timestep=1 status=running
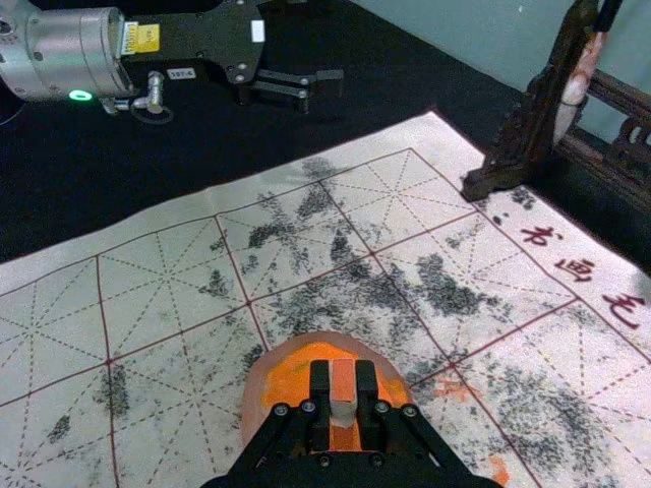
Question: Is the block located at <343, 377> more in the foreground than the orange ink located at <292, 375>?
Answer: yep

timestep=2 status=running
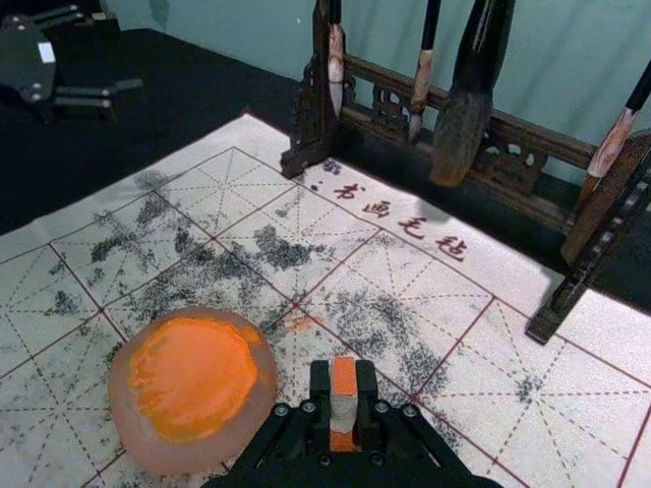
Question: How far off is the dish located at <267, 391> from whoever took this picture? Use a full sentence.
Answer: The camera depth at the dish located at <267, 391> is 22.5 centimetres.

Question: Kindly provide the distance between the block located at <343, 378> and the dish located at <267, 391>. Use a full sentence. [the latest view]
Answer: The direct distance between the block located at <343, 378> and the dish located at <267, 391> works out to 9.6 centimetres.

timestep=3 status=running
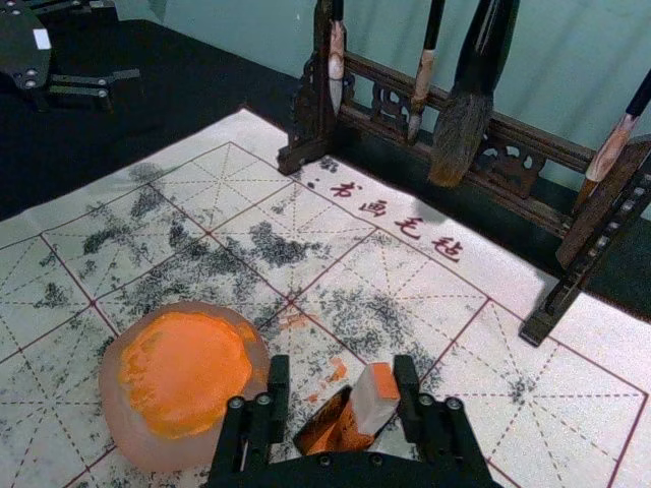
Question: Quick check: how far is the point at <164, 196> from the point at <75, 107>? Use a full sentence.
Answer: The Euclidean distance from the point at <164, 196> to the point at <75, 107> measures 10.5 centimetres.

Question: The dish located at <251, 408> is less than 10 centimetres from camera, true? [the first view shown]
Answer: nope

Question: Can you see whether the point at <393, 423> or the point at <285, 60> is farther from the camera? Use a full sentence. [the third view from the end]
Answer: Depth comparison of the point at <393, 423> and the point at <285, 60>: the farther is the point at <285, 60>.

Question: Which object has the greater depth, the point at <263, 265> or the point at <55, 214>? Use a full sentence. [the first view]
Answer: Given the point at <263, 265> and the point at <55, 214>, the farther one from the lens is the point at <55, 214>.

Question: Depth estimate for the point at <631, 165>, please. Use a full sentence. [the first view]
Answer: Judging by eye, the point at <631, 165> is 24.7 centimetres from the camera.

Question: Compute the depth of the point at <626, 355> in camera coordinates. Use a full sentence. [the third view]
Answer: The point at <626, 355> is at a depth of 25.0 centimetres.

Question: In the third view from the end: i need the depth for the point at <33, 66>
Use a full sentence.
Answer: The point at <33, 66> sits 25.4 centimetres from the camera.

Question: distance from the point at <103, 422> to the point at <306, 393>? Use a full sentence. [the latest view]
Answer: The real-world distance between the point at <103, 422> and the point at <306, 393> is approximately 11.7 centimetres.

